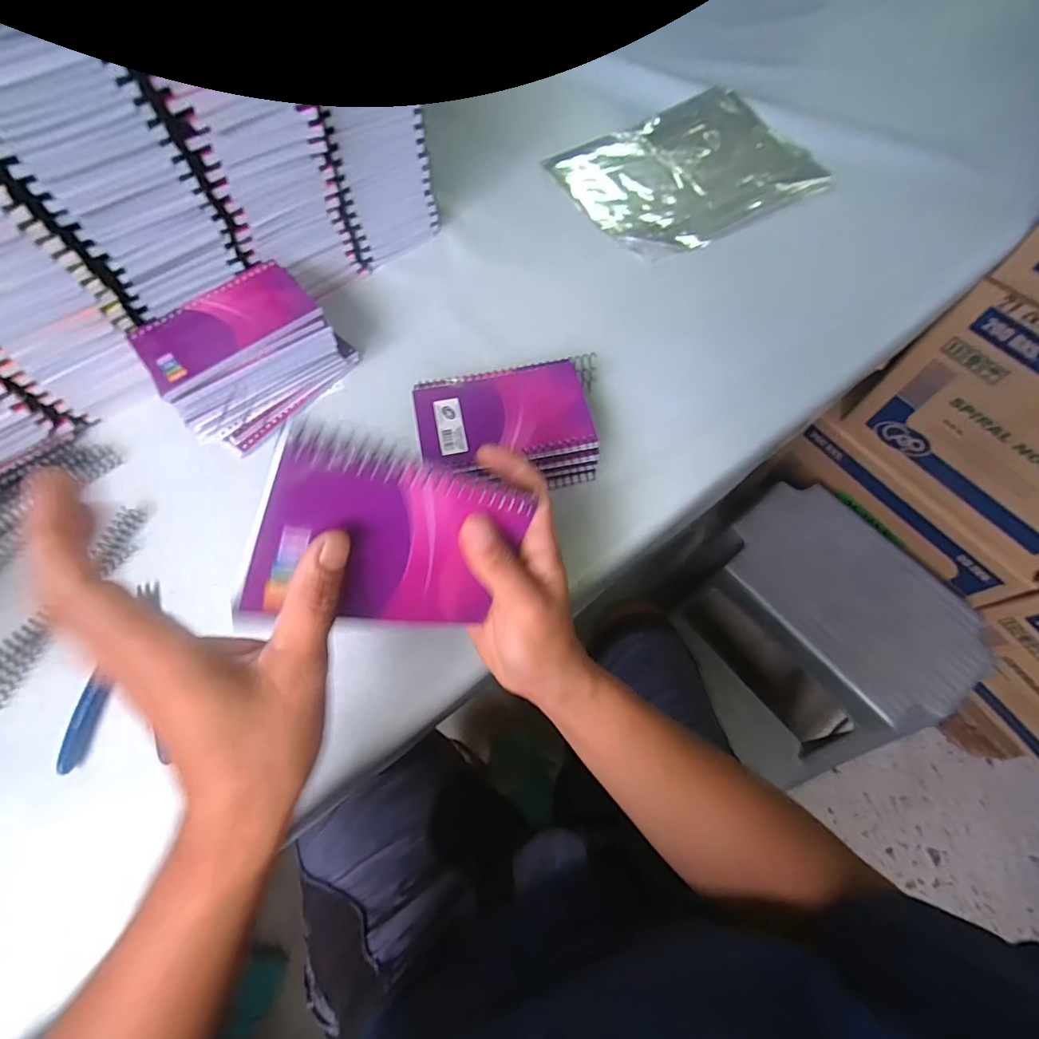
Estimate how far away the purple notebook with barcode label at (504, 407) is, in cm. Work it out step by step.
Endpoints: (418, 438), (590, 408)
Real size ≈ 13.5 cm
Apparent size = √((590 − 418)² + (438 − 408)²) = 175 px
Focal length ≈ 500 px
Depth = focal length × real size / apparent size = 500 × 13.5 / 175 = 38.6 cm
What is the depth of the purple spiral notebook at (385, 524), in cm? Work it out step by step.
Endpoints: (272, 474), (522, 541)
Real size ≈ 12.1 cm
Apparent size = √((522 − 272)² + (541 − 474)²) = 259 px
Depth = focal length × real size / apparent size = 500 × 12.1 / 259 = 23.4 cm
